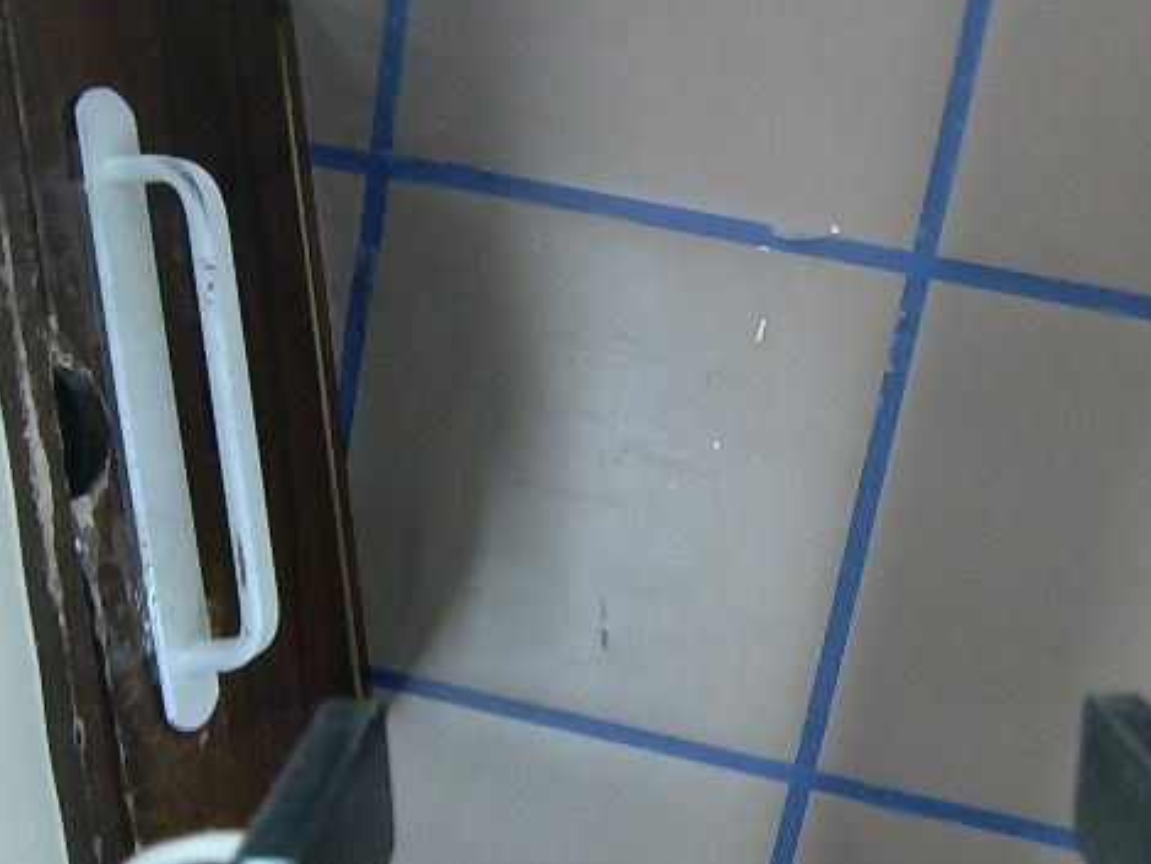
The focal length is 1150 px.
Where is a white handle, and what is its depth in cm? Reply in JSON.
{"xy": [190, 656], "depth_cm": 36.5}
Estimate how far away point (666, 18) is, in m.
0.471
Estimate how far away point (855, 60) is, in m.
0.464
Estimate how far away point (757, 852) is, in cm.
52.7
